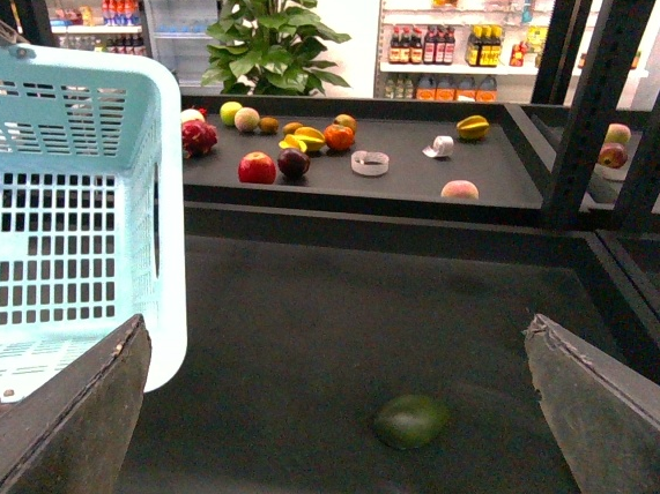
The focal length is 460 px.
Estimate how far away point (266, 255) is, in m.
0.89
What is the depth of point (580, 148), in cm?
77.8
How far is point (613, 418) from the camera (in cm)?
7.5
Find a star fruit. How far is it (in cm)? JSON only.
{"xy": [308, 140], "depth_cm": 131.1}
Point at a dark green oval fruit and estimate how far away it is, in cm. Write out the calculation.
Pixel: (412, 420)
Edge pixels: (387, 443), (432, 399)
Span in pixels = √((432 − 387)² + (443 − 399)²) = 63 px
Real span ≈ 7.5 cm
Distance from the camera = focal length × real span ÷ span in pixels = 460 × 7.5 ÷ 63 = 54.8 cm
